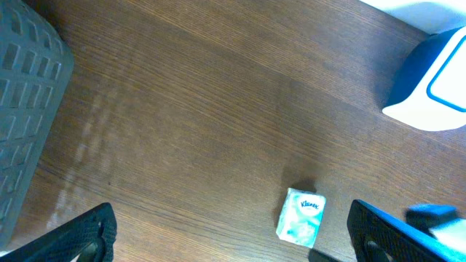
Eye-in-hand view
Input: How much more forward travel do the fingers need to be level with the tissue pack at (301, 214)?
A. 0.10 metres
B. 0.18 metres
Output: B. 0.18 metres
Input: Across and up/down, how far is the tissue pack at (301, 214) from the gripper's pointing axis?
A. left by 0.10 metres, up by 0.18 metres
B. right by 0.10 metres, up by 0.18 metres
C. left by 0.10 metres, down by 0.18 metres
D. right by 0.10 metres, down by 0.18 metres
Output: D. right by 0.10 metres, down by 0.18 metres
